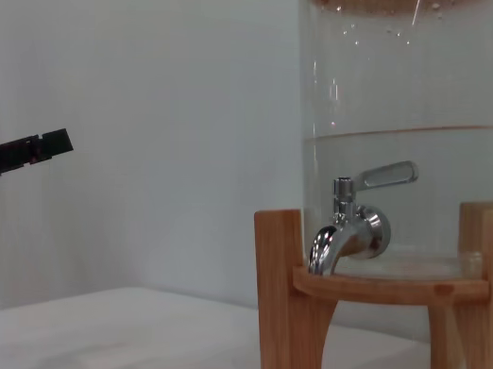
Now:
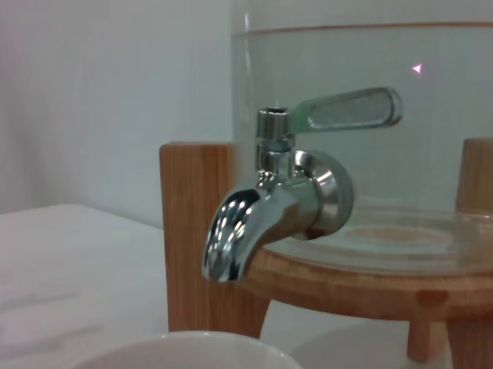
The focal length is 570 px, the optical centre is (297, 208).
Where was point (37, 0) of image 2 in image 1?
[106, 120]
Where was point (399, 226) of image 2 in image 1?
[420, 248]
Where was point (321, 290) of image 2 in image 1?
[374, 290]
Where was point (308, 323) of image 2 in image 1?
[349, 357]
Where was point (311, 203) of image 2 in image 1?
[365, 234]
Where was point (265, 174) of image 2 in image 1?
[339, 215]
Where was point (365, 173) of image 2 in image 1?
[397, 215]
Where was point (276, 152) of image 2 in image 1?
[345, 202]
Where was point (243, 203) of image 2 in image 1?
[326, 234]
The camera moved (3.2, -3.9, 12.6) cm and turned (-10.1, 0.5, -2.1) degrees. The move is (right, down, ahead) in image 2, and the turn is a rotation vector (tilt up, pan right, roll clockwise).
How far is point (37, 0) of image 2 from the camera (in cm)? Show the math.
Same point in image 1: (106, 120)
Lens distortion: small
With the camera's turn undone = (106, 120) rotated by (10.1, -0.5, 2.1) degrees = (97, 5)
Shift in x = 97 - 37 = 60 px
Pixels from centre = 97 - 297 = -200 px
Depth = (focal length · move right - pixels from centre · move ahead) / shift = (570 · 3.2 - (-200) · 12.6) / 60 = (1824 - (-2520)) / 60 = 4344 / 60 = 72.4 cm
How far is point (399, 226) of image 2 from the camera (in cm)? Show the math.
Same point in image 1: (420, 248)
Lens distortion: small
With the camera's turn undone = (420, 248) rotated by (10.1, -0.5, 2.1) degrees = (415, 152)
Shift in y = 152 - 226 = -74 px
Pixels from centre = 152 - 208 = -56 px
Depth = (focal length · move down - pixels from centre · move ahead) / shift = (570 · (-3.9) - (-56) · 12.6) / (-74) = (-2223 - (-705.6)) / (-74) = -1517.4 / (-74) = 20.5 cm
